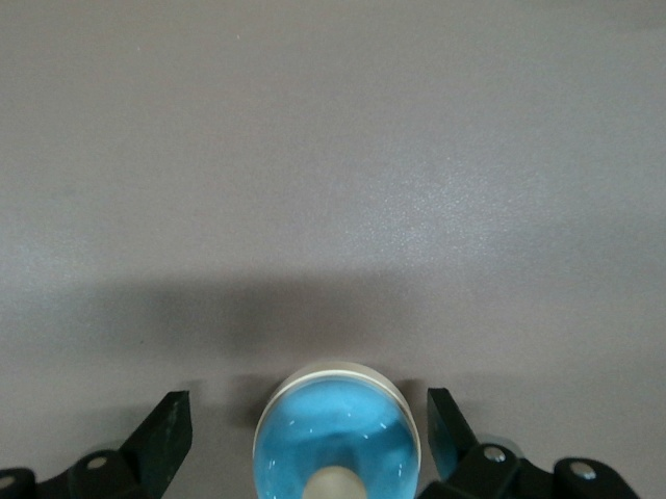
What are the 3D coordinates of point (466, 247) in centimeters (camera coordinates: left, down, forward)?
(-5.3, -0.1, 16.1)

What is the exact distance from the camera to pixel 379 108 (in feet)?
0.536

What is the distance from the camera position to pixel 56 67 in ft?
0.547

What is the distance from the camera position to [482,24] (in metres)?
0.164

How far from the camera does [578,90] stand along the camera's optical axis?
163 millimetres

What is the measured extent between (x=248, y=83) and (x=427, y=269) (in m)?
0.105

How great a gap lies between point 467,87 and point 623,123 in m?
0.065

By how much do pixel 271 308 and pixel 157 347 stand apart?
49 millimetres

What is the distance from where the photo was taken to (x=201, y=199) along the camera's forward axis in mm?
164

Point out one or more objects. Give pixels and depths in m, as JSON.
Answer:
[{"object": "blue bell", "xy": [336, 430], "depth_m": 0.128}]

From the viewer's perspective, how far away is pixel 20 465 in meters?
0.161

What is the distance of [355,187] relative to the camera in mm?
163

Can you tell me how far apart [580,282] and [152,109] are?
18.8 centimetres

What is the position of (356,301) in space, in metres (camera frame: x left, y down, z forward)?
(-0.008, 0.020, 0.161)

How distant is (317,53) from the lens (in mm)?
165
